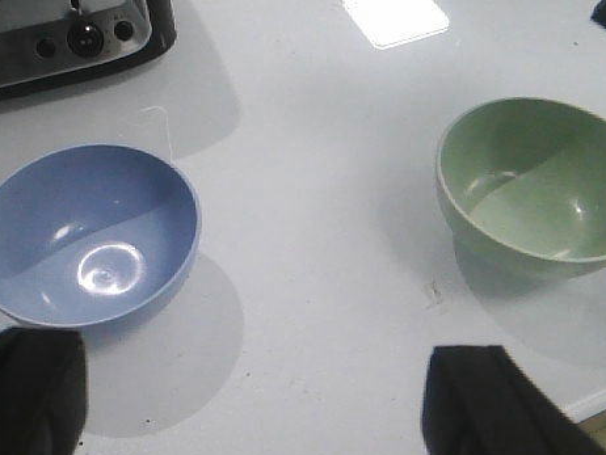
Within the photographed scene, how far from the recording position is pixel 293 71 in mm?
547

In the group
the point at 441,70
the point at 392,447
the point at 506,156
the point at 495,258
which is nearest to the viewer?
the point at 392,447

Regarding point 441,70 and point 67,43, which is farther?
point 441,70

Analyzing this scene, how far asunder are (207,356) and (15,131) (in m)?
0.251

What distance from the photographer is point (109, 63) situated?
508mm

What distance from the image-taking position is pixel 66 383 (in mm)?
96

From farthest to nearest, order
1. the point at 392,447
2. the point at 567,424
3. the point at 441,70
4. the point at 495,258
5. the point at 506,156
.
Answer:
1. the point at 441,70
2. the point at 506,156
3. the point at 495,258
4. the point at 392,447
5. the point at 567,424

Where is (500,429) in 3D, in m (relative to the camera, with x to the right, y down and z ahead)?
(0.026, 0.027, 0.087)

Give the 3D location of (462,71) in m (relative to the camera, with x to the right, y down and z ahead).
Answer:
(0.133, -0.130, 0.551)

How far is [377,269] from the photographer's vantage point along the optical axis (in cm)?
42.9

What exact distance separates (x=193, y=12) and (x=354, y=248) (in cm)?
29.6

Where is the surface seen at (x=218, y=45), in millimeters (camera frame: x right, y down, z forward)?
(-75, -160, 565)

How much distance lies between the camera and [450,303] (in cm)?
41.5

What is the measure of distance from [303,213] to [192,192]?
9.5 cm

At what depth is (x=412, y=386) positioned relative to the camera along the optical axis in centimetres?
38.3

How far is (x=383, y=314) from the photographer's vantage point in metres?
0.410

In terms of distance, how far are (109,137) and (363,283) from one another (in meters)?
0.231

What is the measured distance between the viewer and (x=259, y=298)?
1.358 ft

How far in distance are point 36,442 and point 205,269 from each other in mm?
345

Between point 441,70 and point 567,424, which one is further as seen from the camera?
point 441,70

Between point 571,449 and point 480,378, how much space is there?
0.68 inches

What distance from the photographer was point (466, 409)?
0.092 metres
